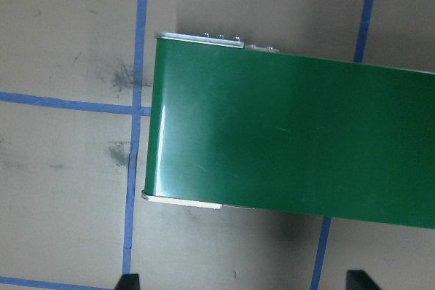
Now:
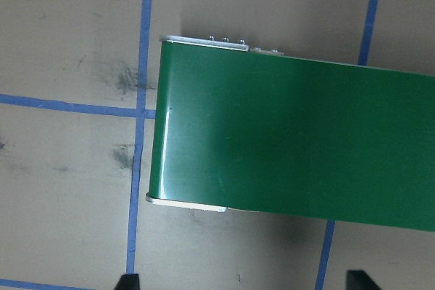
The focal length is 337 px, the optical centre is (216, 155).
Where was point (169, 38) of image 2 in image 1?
[164, 35]
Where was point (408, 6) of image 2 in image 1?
[404, 2]
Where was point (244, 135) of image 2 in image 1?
[239, 132]
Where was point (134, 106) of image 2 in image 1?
[130, 103]
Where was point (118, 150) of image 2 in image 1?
[114, 147]
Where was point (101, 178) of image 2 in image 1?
[97, 176]
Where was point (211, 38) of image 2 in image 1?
[206, 35]
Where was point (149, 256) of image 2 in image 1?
[145, 253]
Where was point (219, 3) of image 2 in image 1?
[215, 0]
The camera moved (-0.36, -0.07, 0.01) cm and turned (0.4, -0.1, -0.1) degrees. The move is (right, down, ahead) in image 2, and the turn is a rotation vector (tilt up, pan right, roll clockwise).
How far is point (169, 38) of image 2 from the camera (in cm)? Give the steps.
Same point in image 1: (164, 35)
Lens distortion: small
Corrected for the turn = (164, 35) rotated by (-0.4, 0.1, 0.1) degrees = (165, 38)
Disparity in x = 165 - 169 = -4 px, too small to triangulate
Depth ≈ 30.5 cm
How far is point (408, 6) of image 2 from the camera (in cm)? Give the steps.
Same point in image 1: (404, 2)
Lens distortion: small
Corrected for the turn = (404, 2) rotated by (-0.4, 0.1, 0.1) degrees = (404, 5)
Disparity in x = 404 - 408 = -4 px, too small to triangulate
Depth ≈ 36.2 cm
